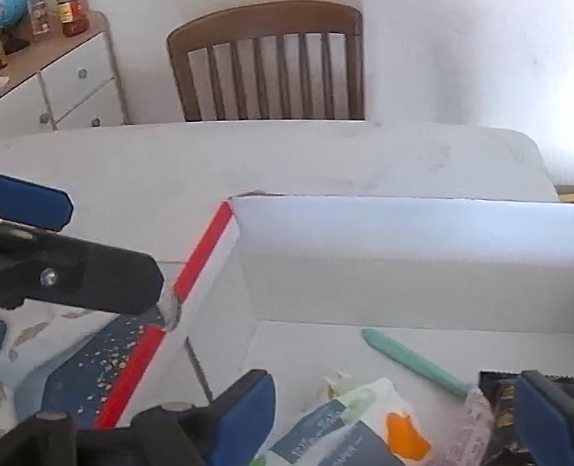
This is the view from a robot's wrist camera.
1. How much larger is the depth of the point at (196,230) than that of the point at (36,246)? Measure in cm. Just the number.
42.2
2. Distance of the point at (381,406) relative to the point at (307,333)? Measure in cm. Just the number.
12.5
3. What's the z-distance of the point at (381,406) from the camera? Measure in cm. Just the number.
29.5
4. The point at (168,213) to the point at (437,227), how far? Measure in cm. Just the number.
32.8
5. Which is closer to the camera if you compare the point at (307,333) and the point at (437,227)?
point at (437,227)
